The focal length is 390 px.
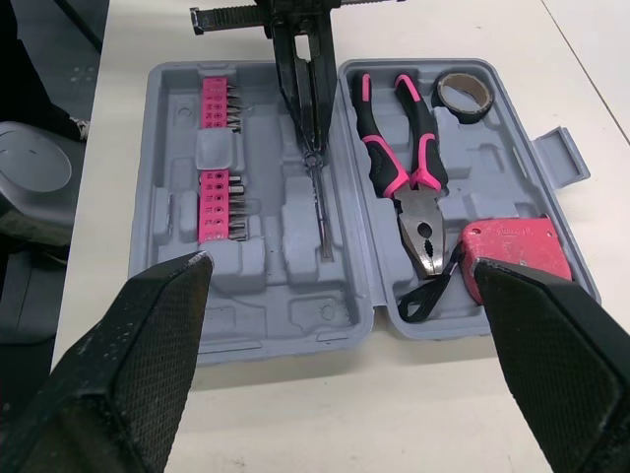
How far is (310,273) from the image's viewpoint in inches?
7.95

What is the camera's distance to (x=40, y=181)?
0.971ft

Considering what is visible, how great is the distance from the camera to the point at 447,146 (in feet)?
0.81

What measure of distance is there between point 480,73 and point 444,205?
0.12 m

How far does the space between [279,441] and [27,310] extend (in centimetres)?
84.0

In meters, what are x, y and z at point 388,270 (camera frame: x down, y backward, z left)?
(0.015, -0.207, -0.041)

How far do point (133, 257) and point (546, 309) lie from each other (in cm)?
18.2

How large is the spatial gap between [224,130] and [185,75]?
0.06m

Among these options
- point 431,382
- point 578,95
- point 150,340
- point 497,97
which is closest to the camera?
point 150,340

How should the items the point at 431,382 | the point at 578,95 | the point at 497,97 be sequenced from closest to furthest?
the point at 431,382 < the point at 497,97 < the point at 578,95

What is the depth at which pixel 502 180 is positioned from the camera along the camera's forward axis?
0.24 metres

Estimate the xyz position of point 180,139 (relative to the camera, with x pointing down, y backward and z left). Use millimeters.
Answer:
(-65, -244, 84)

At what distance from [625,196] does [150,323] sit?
31.5 cm

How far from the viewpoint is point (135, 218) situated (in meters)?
0.20

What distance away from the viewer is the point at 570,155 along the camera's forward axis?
0.739ft

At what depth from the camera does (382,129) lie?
0.25m

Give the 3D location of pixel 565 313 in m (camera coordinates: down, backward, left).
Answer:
(0.012, -0.066, -0.044)

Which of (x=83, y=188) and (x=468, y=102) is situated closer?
(x=83, y=188)

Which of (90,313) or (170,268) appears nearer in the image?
(170,268)

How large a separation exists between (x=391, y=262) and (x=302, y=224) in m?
0.05

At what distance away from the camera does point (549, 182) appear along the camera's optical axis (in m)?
0.23

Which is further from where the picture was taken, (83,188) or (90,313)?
(83,188)

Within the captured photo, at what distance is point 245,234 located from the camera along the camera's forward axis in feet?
0.69
